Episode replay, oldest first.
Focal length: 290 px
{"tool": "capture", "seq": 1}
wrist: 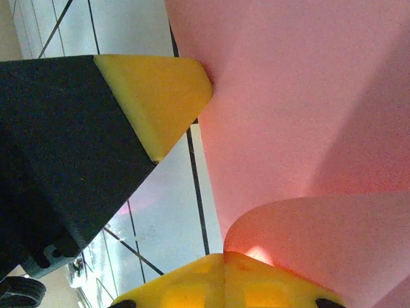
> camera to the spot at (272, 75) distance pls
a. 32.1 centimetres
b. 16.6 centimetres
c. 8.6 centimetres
c
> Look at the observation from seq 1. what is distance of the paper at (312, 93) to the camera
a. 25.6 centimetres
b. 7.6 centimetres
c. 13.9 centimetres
b
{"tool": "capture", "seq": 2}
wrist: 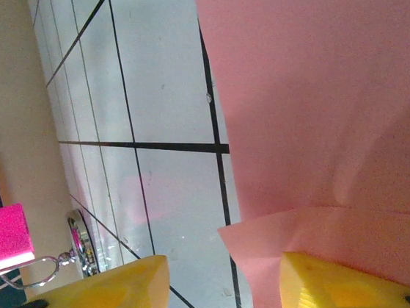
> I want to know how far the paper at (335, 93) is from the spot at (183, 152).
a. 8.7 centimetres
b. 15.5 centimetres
a
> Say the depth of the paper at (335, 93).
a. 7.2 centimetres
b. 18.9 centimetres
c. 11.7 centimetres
a
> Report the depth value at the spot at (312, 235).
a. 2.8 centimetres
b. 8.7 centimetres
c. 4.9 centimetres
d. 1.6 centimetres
b
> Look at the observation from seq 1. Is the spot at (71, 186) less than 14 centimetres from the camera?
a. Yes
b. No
a
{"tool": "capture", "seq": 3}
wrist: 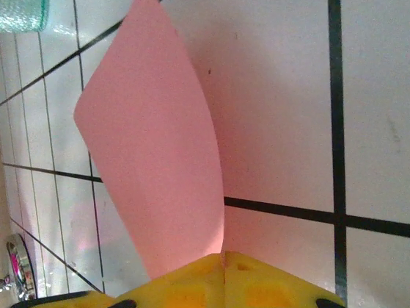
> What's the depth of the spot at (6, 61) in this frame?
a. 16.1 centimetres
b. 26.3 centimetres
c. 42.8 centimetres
c
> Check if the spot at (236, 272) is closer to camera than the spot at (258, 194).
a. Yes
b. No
a
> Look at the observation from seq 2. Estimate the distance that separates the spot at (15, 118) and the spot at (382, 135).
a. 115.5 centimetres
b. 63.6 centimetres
b
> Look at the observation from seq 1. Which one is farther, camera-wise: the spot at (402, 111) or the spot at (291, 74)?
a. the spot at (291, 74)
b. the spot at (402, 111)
a
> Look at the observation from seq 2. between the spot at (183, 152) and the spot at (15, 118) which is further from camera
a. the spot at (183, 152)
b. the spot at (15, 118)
b
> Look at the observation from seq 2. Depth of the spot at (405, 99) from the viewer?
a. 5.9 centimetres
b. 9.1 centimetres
a
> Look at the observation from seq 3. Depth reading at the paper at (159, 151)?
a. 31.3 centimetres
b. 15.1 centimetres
b
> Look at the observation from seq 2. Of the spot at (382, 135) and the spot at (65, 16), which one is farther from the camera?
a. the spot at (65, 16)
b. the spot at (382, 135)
a
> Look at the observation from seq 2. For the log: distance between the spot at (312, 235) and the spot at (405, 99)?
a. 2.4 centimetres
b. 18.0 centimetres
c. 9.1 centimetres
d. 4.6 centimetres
d
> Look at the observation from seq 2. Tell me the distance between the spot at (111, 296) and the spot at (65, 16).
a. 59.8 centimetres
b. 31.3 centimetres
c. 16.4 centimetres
b
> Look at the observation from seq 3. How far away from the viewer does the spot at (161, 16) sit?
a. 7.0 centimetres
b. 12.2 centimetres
b
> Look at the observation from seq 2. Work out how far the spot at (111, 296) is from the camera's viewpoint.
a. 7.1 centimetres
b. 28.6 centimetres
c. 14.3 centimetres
a
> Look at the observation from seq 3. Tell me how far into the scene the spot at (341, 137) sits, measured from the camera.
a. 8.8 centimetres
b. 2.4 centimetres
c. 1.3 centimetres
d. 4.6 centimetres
a
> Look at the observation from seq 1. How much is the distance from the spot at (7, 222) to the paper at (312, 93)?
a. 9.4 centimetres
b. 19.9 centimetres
a
